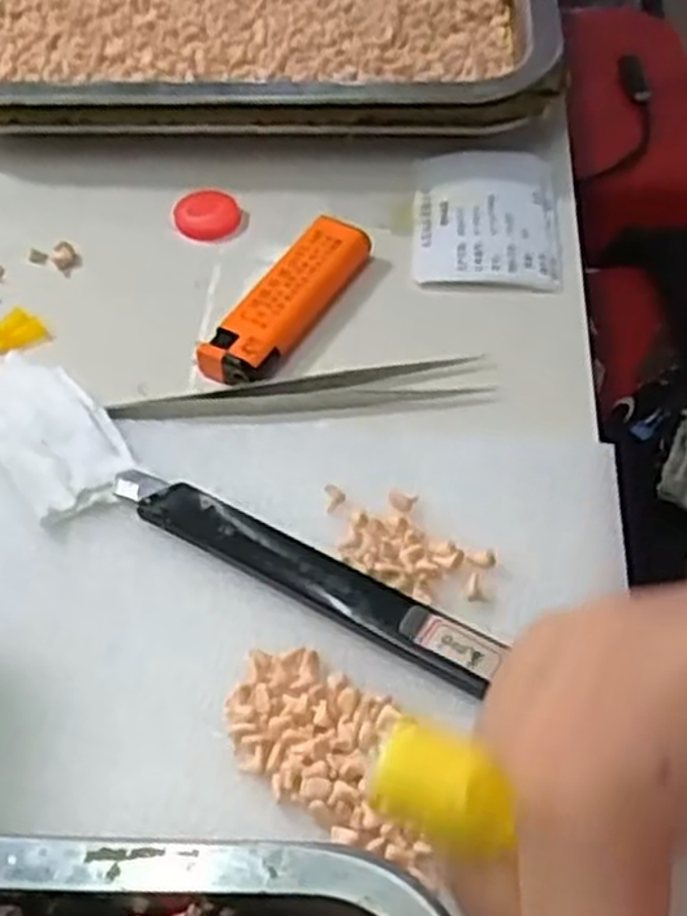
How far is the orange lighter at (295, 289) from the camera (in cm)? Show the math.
Opposite edges: (357, 227), (215, 381)
Real size across the view ≈ 7.4 cm
Size in the image = √((357 - 215)² + (381 - 227)²) = 209 px
Focal length ≈ 980 px
Distance from the camera = focal length × real size / size in the image = 980 × 7.4 / 209 = 34.7 cm
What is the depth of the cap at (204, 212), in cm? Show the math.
Opposite edges: (172, 215), (244, 216)
Real size across the view ≈ 2.9 cm
Size in the image = √((244 - 172)² + (216 - 215)²) = 72 px
Distance from the camera = focal length × real size / size in the image = 980 × 2.9 / 72 = 39.5 cm
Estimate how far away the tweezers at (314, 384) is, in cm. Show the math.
Opposite edges: (107, 414), (478, 360)
Real size across the view ≈ 12.3 cm
Size in the image = √((478 - 107)² + (414 - 360)²) = 375 px
Distance from the camera = focal length × real size / size in the image = 980 × 12.3 / 375 = 32.1 cm
